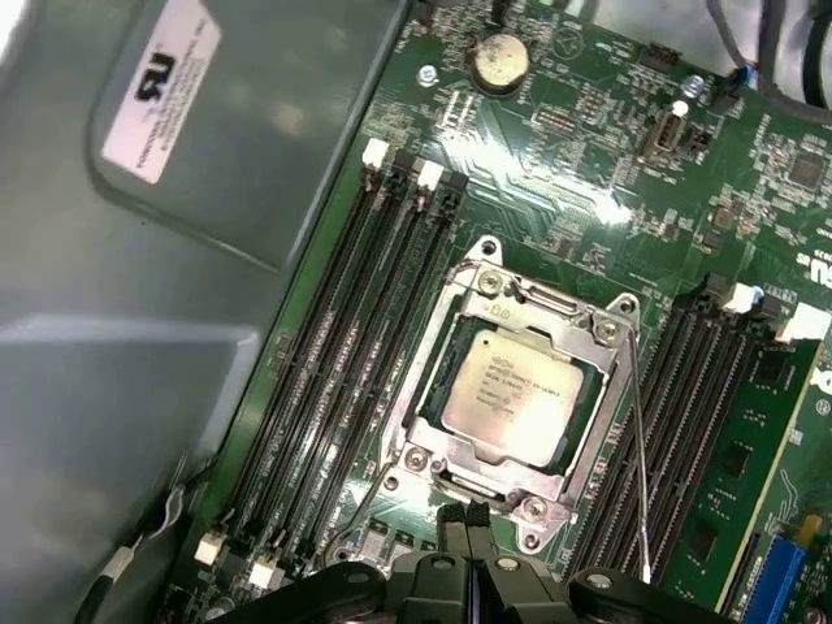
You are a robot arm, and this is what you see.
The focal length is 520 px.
Prompt: Please determine how far apart the coin battery @ column 501, row 59 and the cpu cover @ column 514, row 397 are. Round it. Say it as you would aloud.
Response: twelve centimetres

Prompt: distance from camera to the coin battery? Round it. Say it as you would aloud.
Response: nineteen centimetres

Prompt: Determine the physical width of the coin battery. Round it. Say it as you would aloud.
Response: two centimetres

